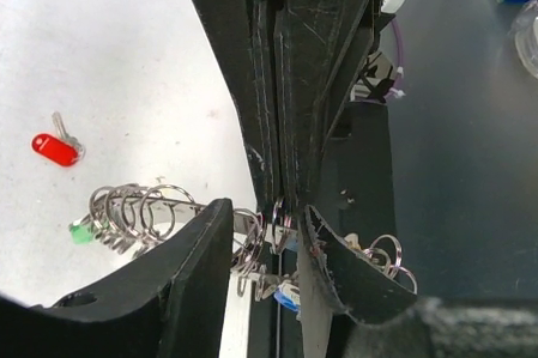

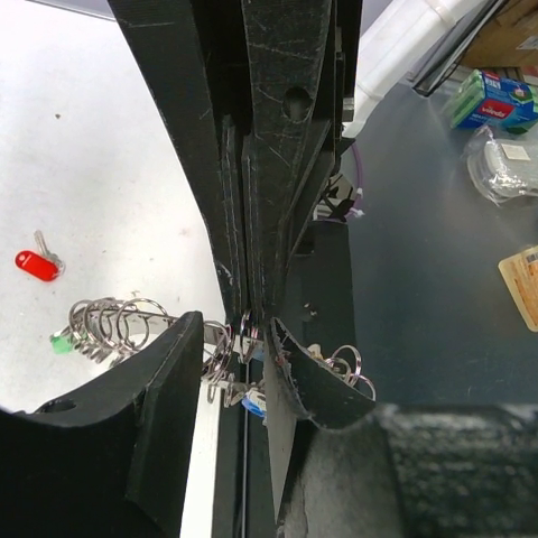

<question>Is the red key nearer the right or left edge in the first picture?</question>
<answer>left</answer>
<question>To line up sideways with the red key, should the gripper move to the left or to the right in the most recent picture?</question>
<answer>left</answer>
